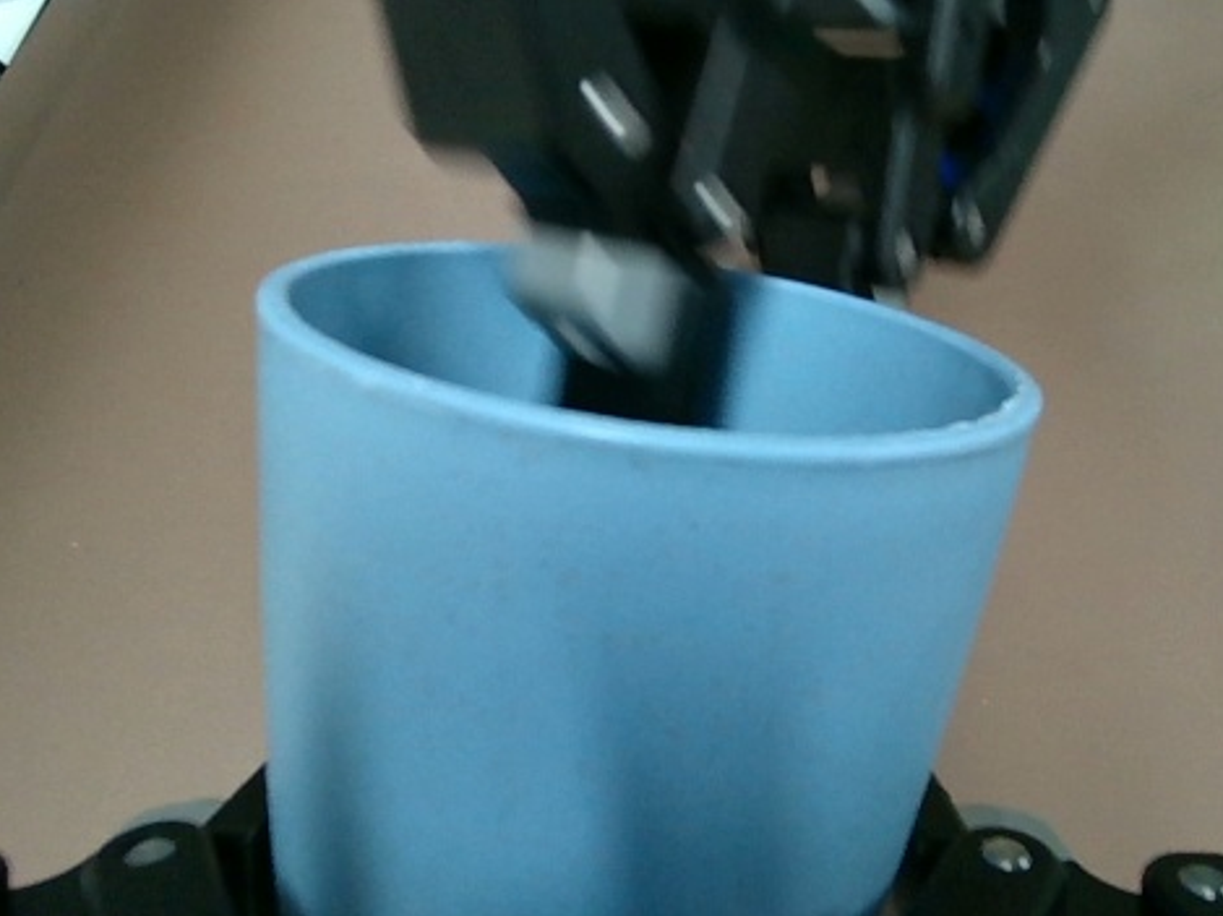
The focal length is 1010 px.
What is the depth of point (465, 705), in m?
0.084
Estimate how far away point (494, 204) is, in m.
0.652
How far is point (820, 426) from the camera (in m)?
0.139
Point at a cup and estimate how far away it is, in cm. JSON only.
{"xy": [608, 677], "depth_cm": 8.2}
